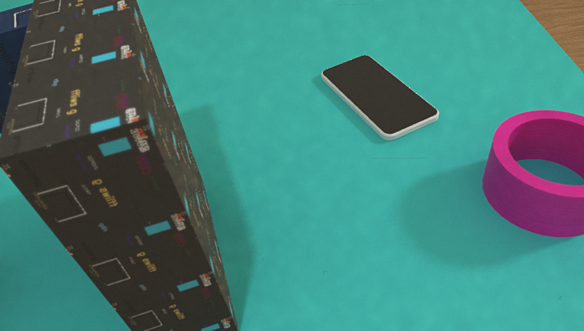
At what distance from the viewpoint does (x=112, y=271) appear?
24.6cm

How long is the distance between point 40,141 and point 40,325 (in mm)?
235

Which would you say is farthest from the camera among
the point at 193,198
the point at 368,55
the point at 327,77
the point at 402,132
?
the point at 368,55

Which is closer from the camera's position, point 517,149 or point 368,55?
point 517,149

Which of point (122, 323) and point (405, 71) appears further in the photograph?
point (405, 71)

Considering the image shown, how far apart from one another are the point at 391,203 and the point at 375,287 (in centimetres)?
8.4

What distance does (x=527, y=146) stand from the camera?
0.408 metres

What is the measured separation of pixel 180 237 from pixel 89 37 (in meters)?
0.118

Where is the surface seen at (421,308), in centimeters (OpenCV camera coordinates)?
(9.3, 10.3, 33.0)

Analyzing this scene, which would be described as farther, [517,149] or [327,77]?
[327,77]

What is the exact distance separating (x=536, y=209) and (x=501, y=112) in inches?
5.97

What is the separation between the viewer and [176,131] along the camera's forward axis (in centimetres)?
31.8

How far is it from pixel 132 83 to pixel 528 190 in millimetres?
288

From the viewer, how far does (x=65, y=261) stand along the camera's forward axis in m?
0.396

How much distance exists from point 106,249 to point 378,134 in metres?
0.302

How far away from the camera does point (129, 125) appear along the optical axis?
0.190m

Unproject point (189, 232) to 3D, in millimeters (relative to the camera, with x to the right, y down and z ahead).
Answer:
(-55, 36, 244)

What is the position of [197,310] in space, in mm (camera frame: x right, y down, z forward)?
(-61, 94, 296)

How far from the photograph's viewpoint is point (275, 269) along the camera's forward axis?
14.45 inches

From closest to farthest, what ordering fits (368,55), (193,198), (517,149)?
(193,198) < (517,149) < (368,55)

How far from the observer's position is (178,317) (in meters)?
0.294

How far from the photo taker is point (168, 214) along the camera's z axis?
0.756 ft

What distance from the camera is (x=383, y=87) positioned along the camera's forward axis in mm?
506
